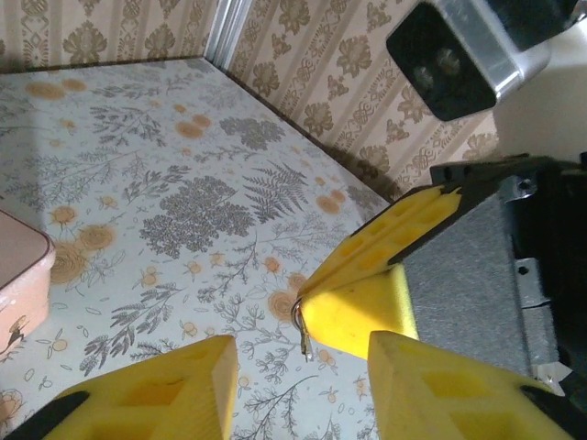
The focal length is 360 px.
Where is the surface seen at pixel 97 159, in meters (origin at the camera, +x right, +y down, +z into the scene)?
(-0.232, -0.071, 0.413)

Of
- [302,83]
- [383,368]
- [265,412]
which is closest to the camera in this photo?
[383,368]

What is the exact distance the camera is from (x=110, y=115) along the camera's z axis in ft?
1.55

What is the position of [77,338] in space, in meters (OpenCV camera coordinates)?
(-0.173, 0.093, 0.279)

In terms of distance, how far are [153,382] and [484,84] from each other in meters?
0.12

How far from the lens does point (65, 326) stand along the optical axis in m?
0.28

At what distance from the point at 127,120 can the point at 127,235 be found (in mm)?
202

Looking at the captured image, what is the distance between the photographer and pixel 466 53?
10.9 centimetres

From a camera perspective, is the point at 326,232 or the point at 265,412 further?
the point at 326,232

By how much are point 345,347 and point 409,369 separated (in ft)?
0.14

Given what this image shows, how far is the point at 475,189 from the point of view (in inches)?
4.34

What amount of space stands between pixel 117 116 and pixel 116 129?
0.03m

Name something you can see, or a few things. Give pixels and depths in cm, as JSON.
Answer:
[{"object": "key", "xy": [304, 331], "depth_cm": 12.1}]

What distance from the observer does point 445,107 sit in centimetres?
12.6

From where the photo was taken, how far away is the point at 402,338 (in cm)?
8.5

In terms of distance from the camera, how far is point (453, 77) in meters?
0.12

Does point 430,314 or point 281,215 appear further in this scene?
point 281,215

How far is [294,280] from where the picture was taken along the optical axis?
42.5 centimetres
